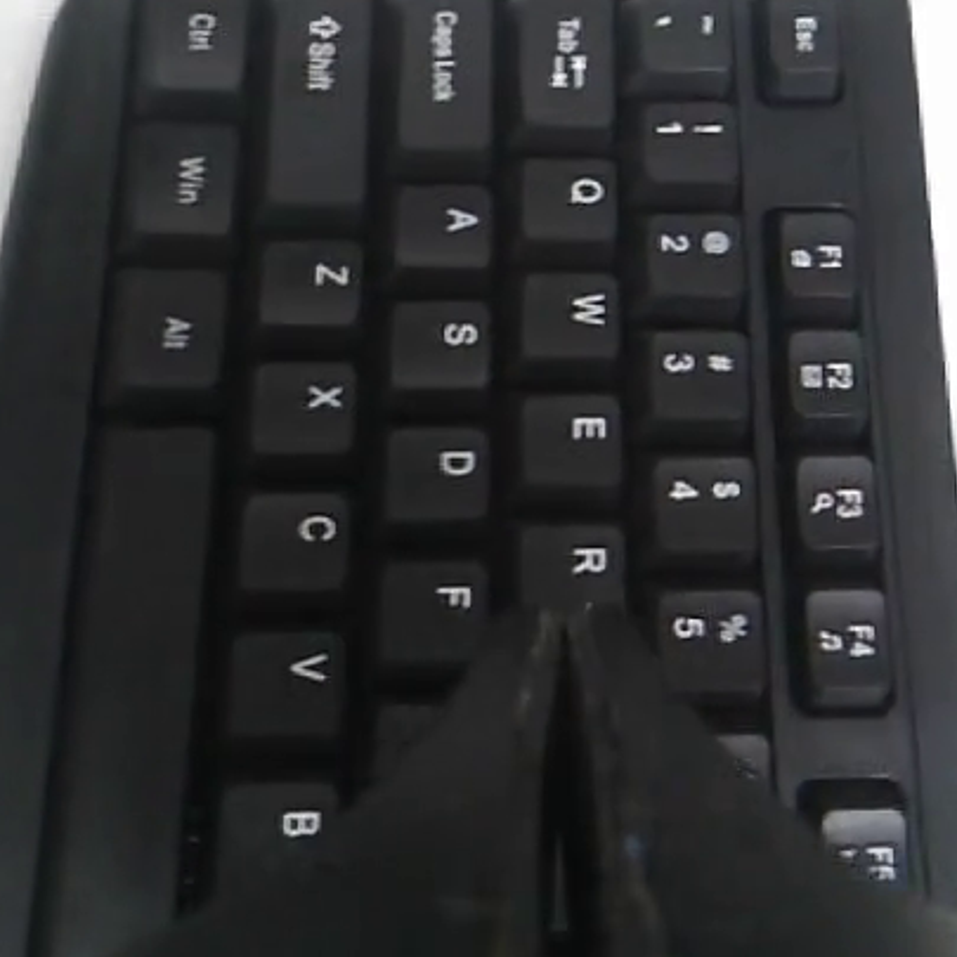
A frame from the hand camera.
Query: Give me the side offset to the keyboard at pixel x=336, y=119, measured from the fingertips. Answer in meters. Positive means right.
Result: -0.032
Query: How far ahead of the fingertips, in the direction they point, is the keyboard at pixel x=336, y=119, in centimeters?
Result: 7.8
